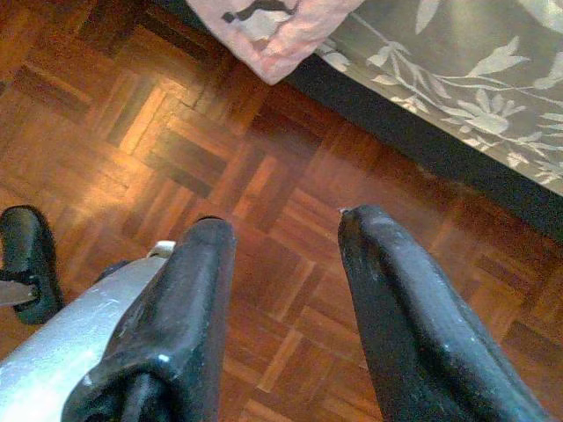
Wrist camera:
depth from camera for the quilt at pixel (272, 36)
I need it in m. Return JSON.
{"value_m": 0.410}
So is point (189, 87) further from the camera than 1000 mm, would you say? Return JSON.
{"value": false}
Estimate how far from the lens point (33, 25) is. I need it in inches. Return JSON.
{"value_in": 23.5}
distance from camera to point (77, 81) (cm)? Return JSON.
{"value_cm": 61.1}
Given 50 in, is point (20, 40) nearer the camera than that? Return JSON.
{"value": true}
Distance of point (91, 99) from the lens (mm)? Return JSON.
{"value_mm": 615}
